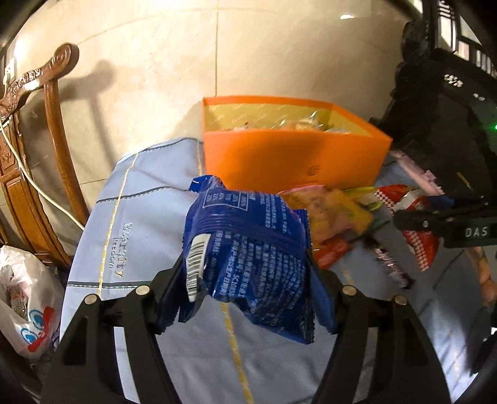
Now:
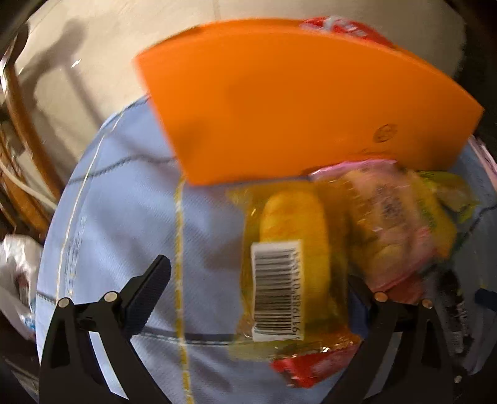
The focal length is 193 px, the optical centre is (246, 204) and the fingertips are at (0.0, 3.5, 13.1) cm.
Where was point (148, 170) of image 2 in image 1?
[180, 194]
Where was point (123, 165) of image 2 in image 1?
[159, 190]
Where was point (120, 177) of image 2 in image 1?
[159, 197]
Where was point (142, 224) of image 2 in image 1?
[183, 224]
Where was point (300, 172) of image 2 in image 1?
[270, 194]
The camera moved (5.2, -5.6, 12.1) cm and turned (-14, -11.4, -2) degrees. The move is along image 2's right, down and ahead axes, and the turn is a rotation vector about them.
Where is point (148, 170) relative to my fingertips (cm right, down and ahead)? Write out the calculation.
In image 1: (180, 194)
Lens distortion: too large to triangulate
Estimated depth ~ 17.2 cm
Right of the camera ~ -9.8 cm
Down from the camera ~ -3.4 cm
From the fingertips = (right, down, depth) - fingertips = (-9.8, -3.4, 17.2) - (0.0, 3.5, 13.1) = (-9.8, -6.9, 4.1) cm
Between the fingers? no
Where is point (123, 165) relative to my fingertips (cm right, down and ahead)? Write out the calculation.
In image 1: (159, 190)
Lens distortion: too large to triangulate
Estimated depth ~ 18.2 cm
Right of the camera ~ -13.9 cm
Down from the camera ~ -4.4 cm
From the fingertips = (right, down, depth) - fingertips = (-13.9, -4.4, 18.2) - (0.0, 3.5, 13.1) = (-13.9, -7.9, 5.1) cm
Between the fingers? no
